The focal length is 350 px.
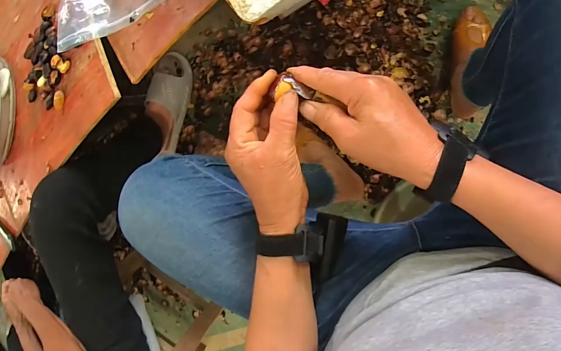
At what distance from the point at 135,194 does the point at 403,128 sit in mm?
308

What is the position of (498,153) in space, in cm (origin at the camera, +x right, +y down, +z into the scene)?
(21.4, -2.8, 30.5)

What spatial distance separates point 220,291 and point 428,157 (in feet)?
0.904

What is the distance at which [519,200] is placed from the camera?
0.777 feet

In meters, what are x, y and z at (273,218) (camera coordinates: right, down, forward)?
(-0.006, 0.039, 0.321)

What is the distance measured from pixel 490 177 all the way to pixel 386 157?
3.38 inches

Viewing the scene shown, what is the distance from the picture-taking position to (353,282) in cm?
39.6

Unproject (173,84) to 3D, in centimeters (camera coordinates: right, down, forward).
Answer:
(-26.0, -21.5, 79.5)

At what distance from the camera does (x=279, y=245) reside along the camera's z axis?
331mm

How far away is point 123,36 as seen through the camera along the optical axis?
448 millimetres

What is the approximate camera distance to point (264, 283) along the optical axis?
13.31 inches

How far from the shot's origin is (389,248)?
0.400 meters

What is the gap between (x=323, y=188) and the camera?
0.632 m

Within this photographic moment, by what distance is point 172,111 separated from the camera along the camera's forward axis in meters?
0.816

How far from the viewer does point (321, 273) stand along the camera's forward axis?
37.6 centimetres

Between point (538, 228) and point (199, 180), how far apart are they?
1.185ft
